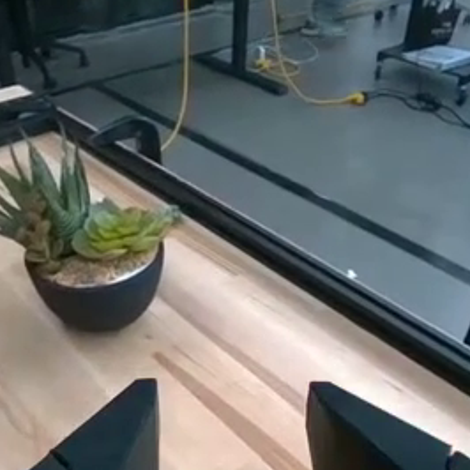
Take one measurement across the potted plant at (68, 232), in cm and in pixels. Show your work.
Actual span ≈ 12.8 cm
Edge pixels: (7, 193), (156, 289)
Apparent span = √((156 - 7)² + (289 - 193)²) = 177 px
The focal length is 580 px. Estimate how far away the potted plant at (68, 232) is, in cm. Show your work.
Depth = focal length × actual span / apparent span = 580 × 12.8 / 177 = 41.9 cm
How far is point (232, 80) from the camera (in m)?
3.372
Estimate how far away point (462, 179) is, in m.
2.419
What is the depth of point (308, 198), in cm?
230.4
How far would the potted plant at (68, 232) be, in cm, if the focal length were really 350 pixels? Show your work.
Depth = focal length × actual span / apparent span = 350 × 12.8 / 177 = 25.3 cm
